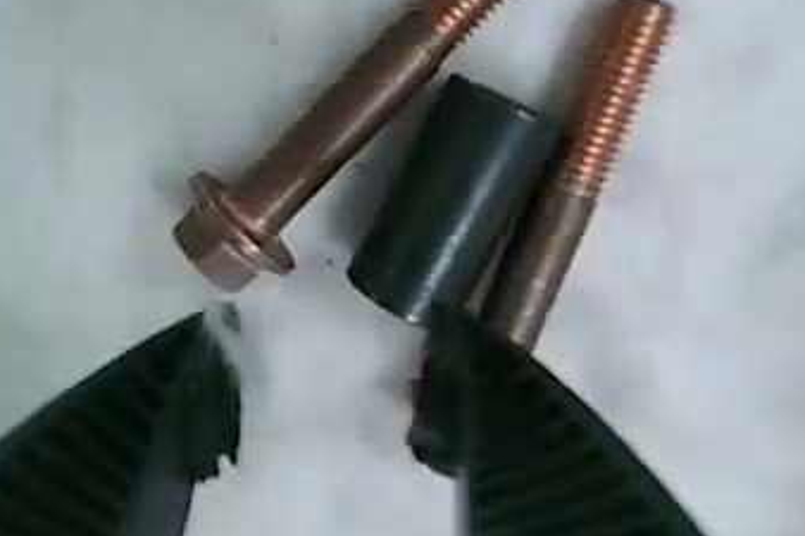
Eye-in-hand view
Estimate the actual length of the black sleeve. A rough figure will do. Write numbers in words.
four centimetres
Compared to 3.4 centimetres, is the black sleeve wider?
no
